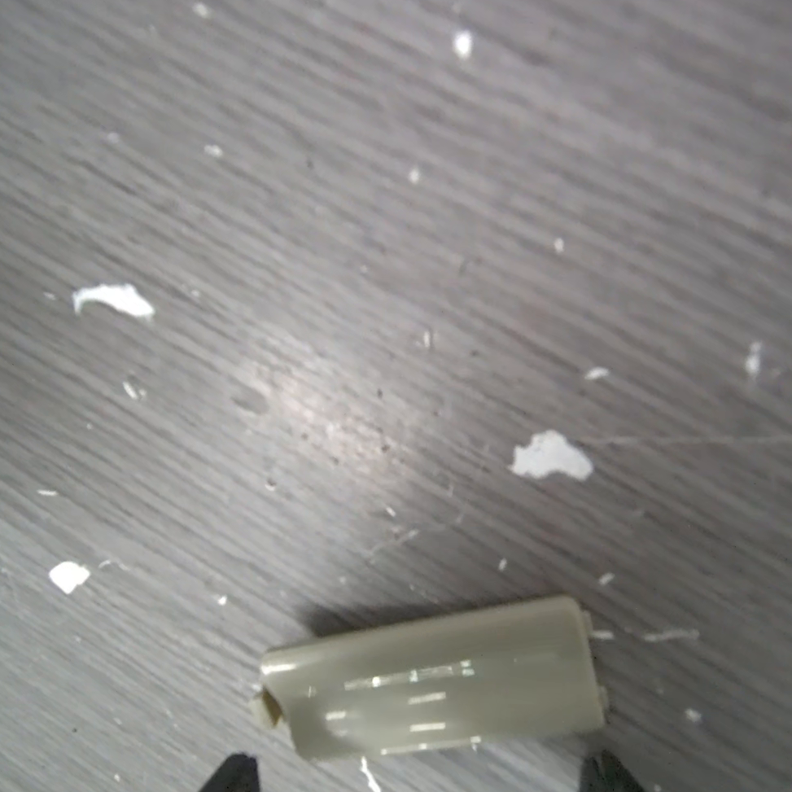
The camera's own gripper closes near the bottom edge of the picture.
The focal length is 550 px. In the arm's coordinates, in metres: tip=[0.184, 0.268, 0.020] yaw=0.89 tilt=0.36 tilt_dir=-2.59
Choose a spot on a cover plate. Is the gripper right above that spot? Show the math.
Cover plate: pixel (431, 681)
Where the gripper would land: (424, 760)
Offset right in the picture ≈ 0.001 m
Offset up in the picture ≈ 0.016 m
Picture right, in the arm's axes = (cos(yaw), sin(yaw)) = (cos(0.89), sin(0.89)) = (0.629, 0.777)
Picture up, in the arm's axes = (-sin(yaw), cos(yaw)) = (-0.777, 0.629)
Move = offset right · picture right + offset up · picture up = 0.001 · (0.629, 0.777) + 0.016 · (-0.777, 0.629) = (-0.012, 0.011) m
New position = tip + move = (0.184, 0.268) + (-0.012, 0.011) = (0.172, 0.279) m
Distance to move = √((-0.012)² + 0.011²) = 0.016 m
Lined up (within 0.02 m)? 0.016 < 0.02, so yes
